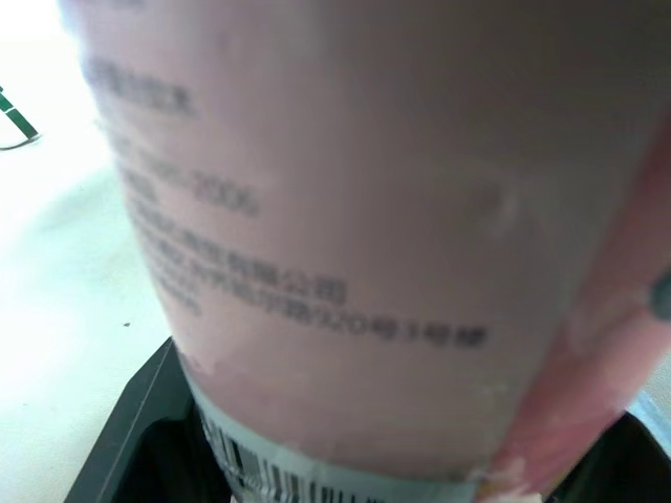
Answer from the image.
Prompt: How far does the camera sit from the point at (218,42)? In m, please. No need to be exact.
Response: 0.04 m from the camera.

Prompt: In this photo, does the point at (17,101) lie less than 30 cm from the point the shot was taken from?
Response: Yes

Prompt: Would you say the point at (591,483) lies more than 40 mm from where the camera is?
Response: Yes

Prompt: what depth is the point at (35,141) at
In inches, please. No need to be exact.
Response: It's 8 in away.

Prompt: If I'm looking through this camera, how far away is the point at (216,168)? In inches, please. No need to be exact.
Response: 2 in, roughly.

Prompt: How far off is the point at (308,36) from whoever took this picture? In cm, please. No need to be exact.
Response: That's 4 cm.

